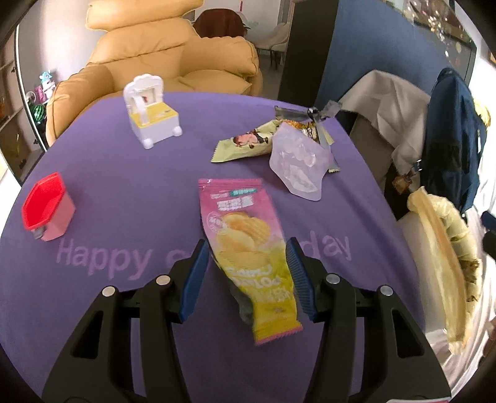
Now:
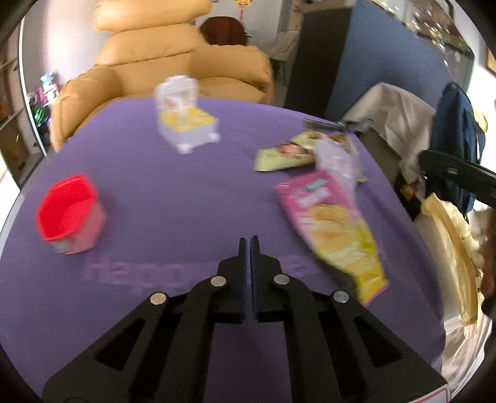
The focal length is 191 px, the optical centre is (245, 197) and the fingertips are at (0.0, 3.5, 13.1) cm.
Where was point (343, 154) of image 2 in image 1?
[308, 143]
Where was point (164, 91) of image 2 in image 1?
[129, 90]
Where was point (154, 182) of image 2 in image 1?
[118, 176]
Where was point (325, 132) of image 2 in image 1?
[296, 120]
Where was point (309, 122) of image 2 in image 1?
[278, 111]
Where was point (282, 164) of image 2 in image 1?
[237, 155]
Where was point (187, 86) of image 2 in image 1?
[152, 84]
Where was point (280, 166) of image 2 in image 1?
[234, 157]
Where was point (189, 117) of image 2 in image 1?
[149, 114]
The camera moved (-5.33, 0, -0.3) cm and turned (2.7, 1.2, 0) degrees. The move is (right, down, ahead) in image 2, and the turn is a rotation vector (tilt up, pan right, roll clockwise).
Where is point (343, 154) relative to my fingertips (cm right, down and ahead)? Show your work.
In image 1: (308, 143)
Lens distortion: too large to triangulate
Estimated depth: about 21.1 cm
Right of the camera: about 12.2 cm
Down from the camera: about -5.4 cm
From the fingertips = (right, down, depth) - fingertips = (12.2, -5.4, 21.1) - (0.0, 3.5, 13.1) = (12.2, -8.9, 8.0) cm
Between the fingers? no
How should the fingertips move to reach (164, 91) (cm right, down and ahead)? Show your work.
In image 1: (129, 90)
Lens distortion: too large to triangulate
Estimated depth: about 19.1 cm
Right of the camera: about -9.9 cm
Down from the camera: about -13.0 cm
From the fingertips = (right, down, depth) - fingertips = (-9.9, -13.0, 19.1) - (0.0, 3.5, 13.1) = (-9.9, -16.5, 6.0) cm
Between the fingers? no
